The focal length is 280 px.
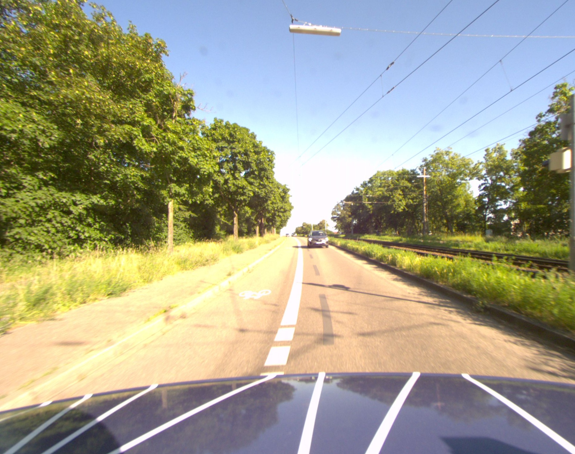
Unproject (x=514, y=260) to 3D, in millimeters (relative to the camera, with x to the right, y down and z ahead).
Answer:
(11771, 1718, 12967)

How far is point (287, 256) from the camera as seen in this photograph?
18717mm

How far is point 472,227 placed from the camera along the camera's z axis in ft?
131

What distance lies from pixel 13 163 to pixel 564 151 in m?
28.9

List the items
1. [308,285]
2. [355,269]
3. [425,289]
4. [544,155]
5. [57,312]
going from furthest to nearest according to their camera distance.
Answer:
[544,155] → [355,269] → [308,285] → [425,289] → [57,312]

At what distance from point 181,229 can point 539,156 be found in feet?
84.9

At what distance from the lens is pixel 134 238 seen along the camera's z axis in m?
17.9

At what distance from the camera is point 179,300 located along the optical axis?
6915 millimetres

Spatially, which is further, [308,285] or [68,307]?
[308,285]

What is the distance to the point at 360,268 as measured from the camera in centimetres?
1349

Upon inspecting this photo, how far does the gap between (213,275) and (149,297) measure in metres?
3.35

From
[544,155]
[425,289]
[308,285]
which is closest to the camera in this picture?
[425,289]

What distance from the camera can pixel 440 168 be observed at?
141 ft

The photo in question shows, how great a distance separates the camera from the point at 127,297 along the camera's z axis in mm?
7321

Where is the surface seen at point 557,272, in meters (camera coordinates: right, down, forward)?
(10.70, 1.82, 9.68)

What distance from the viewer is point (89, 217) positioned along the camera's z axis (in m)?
13.9

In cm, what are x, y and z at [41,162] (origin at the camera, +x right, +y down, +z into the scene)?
(-843, -221, 1101)

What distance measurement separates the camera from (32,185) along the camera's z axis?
36.7ft

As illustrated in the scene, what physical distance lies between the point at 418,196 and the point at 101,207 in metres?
43.3

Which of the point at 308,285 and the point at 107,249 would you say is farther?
the point at 107,249

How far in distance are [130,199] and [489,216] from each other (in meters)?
42.5

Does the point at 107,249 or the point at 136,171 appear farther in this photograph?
the point at 136,171

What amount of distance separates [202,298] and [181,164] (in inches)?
276
